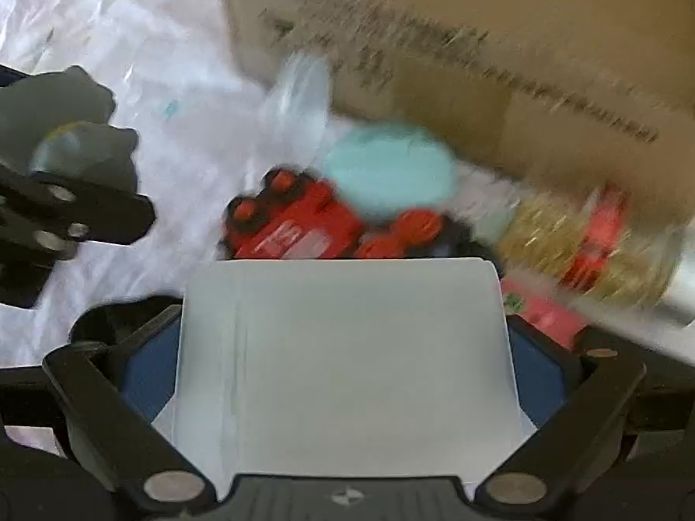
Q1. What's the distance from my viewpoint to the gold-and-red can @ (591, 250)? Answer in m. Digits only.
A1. 0.205

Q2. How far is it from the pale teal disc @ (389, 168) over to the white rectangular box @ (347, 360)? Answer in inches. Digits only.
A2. 5.3

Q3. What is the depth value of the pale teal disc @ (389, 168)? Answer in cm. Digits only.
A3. 24.8

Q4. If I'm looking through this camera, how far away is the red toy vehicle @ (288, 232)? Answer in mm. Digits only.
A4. 222

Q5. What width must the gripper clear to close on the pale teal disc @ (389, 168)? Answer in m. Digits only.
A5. 0.061

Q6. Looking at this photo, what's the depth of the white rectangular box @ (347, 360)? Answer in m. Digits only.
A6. 0.124

